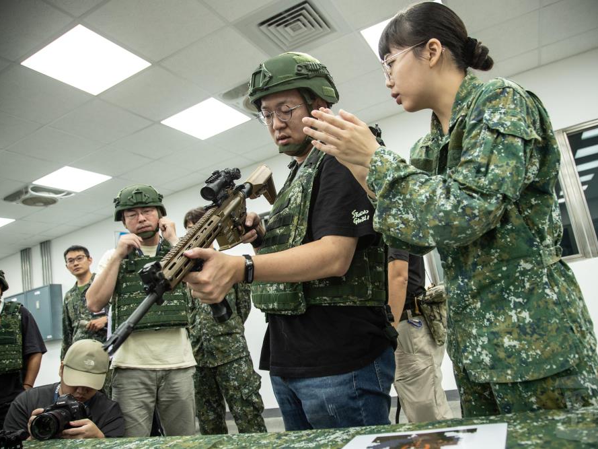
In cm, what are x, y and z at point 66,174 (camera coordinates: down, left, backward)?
(-67, 314, -605)

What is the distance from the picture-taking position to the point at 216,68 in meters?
4.15

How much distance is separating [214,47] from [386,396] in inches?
136

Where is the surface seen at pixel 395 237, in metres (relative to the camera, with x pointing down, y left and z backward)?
(0.03, -0.20, -0.92)

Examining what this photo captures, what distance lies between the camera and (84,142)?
5.20 meters

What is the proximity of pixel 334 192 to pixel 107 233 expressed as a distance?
7.61 m

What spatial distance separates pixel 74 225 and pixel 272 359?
8.00 meters

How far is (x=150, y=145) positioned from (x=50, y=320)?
457 cm

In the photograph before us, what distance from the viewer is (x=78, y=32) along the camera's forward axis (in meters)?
3.47

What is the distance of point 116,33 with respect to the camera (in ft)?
11.5

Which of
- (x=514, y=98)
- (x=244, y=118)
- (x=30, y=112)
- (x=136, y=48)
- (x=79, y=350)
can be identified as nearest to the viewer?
(x=514, y=98)

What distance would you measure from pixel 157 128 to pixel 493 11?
12.0ft

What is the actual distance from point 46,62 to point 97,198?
3545 mm

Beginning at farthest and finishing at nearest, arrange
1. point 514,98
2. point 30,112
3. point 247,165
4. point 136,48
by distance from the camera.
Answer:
point 247,165
point 30,112
point 136,48
point 514,98

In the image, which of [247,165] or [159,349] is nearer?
[159,349]

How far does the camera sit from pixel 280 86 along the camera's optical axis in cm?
140

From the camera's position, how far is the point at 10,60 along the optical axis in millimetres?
3645

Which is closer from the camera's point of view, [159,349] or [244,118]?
[159,349]

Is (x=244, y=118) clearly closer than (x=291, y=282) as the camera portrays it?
No

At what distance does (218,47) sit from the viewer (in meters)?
3.84

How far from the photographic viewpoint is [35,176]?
593 centimetres

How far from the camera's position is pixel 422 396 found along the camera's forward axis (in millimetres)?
2563

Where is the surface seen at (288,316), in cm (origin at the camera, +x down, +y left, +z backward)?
(26, 3, -124)
